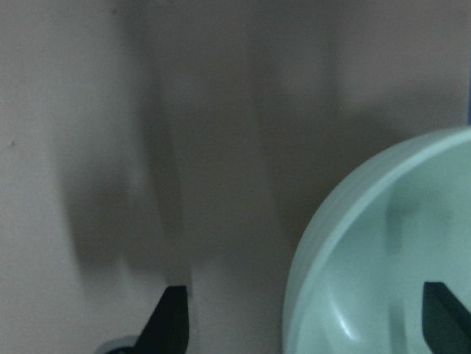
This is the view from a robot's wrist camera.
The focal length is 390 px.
the green bowl at 441,208 left-right relation to gripper	right
camera range to the green bowl at 441,208 (meters)	0.170
